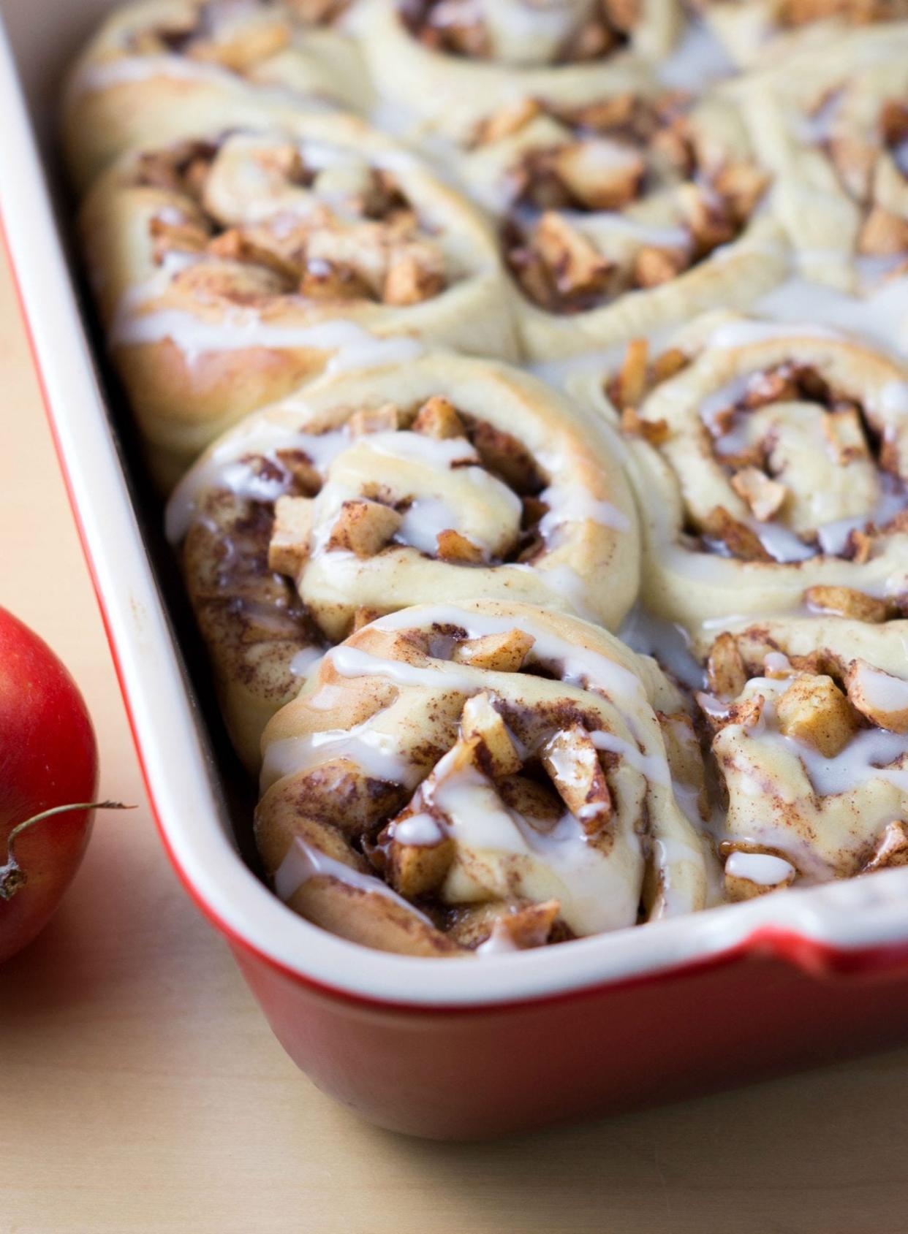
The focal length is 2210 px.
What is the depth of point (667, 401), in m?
0.457
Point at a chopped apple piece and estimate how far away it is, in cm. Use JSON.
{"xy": [578, 777], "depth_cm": 37.1}
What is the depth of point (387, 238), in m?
0.471
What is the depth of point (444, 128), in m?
0.520
